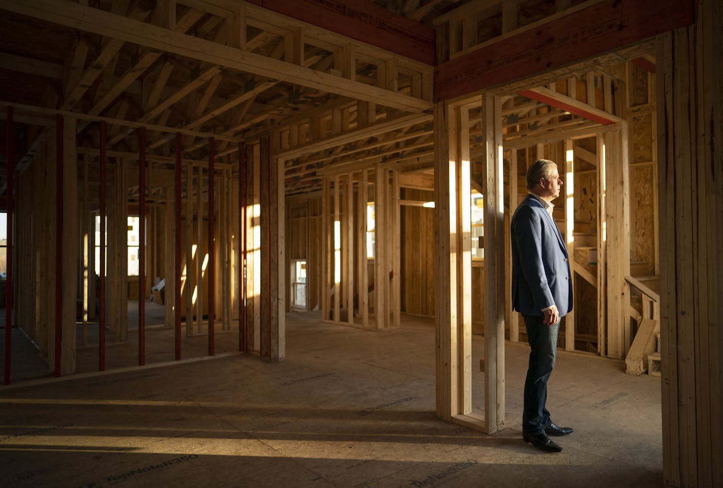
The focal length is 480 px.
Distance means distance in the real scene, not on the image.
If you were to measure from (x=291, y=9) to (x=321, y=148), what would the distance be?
8.05 feet

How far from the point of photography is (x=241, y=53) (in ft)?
9.82

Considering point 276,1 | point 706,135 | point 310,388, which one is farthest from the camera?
point 310,388

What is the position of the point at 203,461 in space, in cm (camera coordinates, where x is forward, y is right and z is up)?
(306, -101, -140)

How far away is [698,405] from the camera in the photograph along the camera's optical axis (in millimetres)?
2525

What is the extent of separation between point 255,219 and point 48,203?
8.05 feet

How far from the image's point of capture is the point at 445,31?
3.98 meters

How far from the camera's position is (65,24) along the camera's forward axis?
2445mm

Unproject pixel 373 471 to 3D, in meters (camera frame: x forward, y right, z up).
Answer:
(2.91, 0.07, -1.39)

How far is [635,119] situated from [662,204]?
221 inches

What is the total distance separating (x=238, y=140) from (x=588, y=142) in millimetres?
5595

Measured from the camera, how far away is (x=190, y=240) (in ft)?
24.5

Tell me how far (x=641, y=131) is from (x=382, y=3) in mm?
5313

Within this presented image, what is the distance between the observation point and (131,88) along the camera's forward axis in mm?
5504

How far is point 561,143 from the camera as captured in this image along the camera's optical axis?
7.95m

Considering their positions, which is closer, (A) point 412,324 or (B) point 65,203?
(B) point 65,203

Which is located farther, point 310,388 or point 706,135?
point 310,388

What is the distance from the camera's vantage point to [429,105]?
4.00m

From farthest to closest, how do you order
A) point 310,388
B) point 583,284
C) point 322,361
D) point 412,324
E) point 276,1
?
point 412,324, point 583,284, point 322,361, point 310,388, point 276,1

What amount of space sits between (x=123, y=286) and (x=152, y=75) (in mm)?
3604

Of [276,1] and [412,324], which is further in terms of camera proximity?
[412,324]

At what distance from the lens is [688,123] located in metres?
2.57

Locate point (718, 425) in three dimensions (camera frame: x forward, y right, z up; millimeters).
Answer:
(2449, 1829, -932)
